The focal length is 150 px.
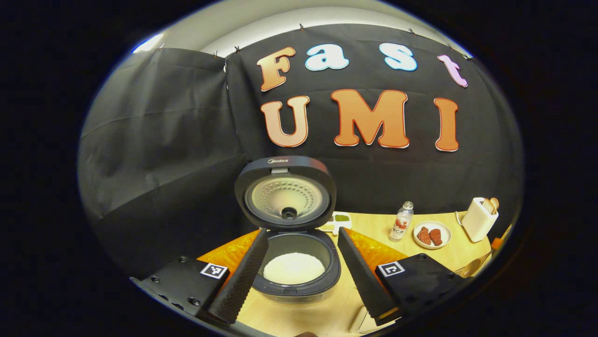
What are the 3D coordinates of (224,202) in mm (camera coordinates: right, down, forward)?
(-492, 247, 863)

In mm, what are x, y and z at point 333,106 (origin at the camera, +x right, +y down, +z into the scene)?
(168, -351, 667)

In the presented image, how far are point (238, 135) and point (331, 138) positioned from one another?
0.668m

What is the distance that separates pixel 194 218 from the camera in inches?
25.14

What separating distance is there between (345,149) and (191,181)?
83.2 cm

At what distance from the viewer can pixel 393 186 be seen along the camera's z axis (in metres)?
0.637

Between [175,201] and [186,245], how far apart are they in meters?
0.311

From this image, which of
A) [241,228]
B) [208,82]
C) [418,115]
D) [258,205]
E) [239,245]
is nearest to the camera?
[239,245]

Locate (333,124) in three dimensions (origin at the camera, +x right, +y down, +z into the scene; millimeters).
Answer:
(169, -256, 700)

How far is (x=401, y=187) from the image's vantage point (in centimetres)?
61.3

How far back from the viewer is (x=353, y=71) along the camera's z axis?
1.820ft

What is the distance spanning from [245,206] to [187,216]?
0.544m

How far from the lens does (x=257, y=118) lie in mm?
925

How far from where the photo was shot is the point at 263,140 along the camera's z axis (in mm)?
967

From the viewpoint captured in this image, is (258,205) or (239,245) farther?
(258,205)

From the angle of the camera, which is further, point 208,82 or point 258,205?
point 208,82

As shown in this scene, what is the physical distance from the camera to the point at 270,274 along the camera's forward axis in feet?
1.097

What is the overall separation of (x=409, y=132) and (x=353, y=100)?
1.019ft

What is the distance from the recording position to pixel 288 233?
16.36 inches

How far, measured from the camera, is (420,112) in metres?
0.467

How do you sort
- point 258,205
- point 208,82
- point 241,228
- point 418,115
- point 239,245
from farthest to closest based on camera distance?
point 241,228
point 208,82
point 418,115
point 258,205
point 239,245

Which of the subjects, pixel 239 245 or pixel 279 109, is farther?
pixel 279 109

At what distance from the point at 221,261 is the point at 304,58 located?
984 mm
